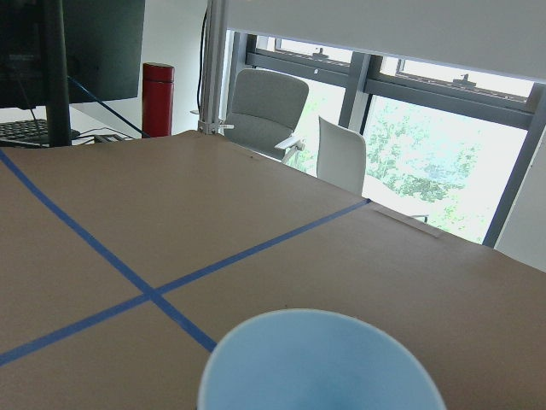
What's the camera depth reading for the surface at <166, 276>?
That's 37.8 cm.
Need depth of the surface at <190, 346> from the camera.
It's roughly 30.1 cm from the lens.
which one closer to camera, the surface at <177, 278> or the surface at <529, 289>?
The nearer one is the surface at <177, 278>.
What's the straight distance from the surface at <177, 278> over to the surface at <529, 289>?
They're about 40.7 cm apart.
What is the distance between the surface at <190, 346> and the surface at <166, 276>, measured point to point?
Looks like 9.4 cm.
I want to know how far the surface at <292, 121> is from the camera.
I'd estimate 200.4 cm.
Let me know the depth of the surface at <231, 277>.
Approximately 39.3 cm.
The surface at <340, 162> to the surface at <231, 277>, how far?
roughly 123.9 cm
